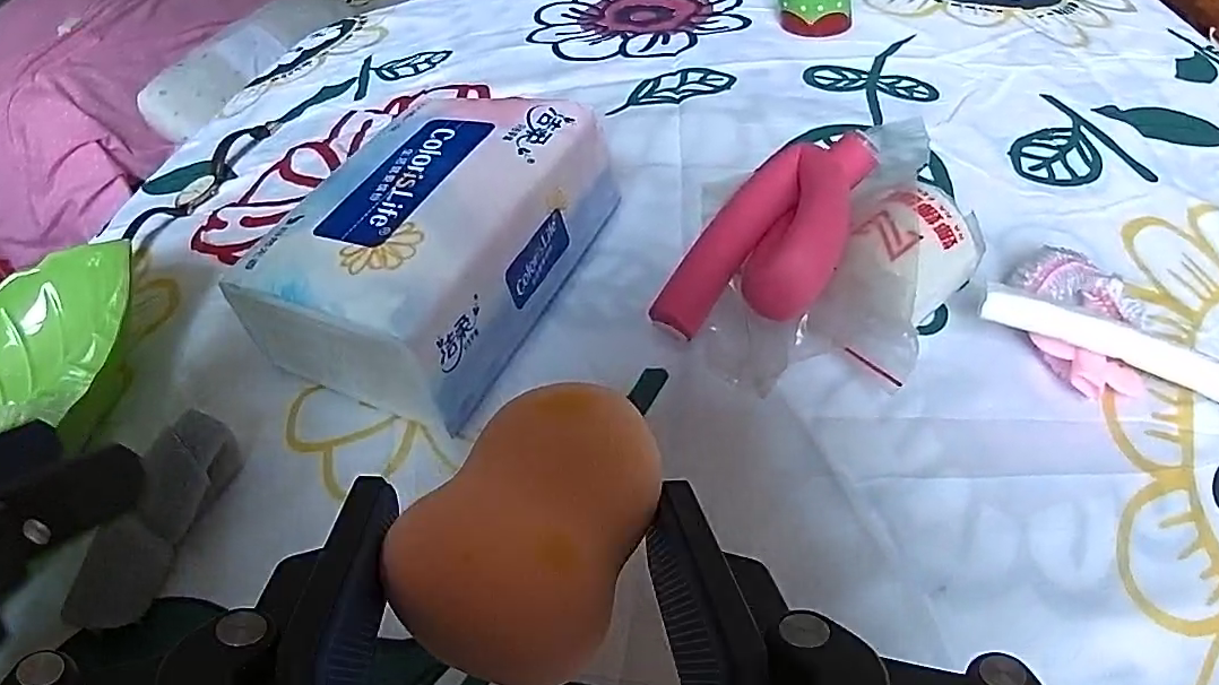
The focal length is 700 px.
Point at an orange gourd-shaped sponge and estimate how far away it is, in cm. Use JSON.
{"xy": [501, 566], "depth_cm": 9.4}
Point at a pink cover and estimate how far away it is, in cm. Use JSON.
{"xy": [29, 148], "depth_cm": 117.9}
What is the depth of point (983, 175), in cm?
23.5
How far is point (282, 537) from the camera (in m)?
0.201
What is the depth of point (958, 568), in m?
0.140
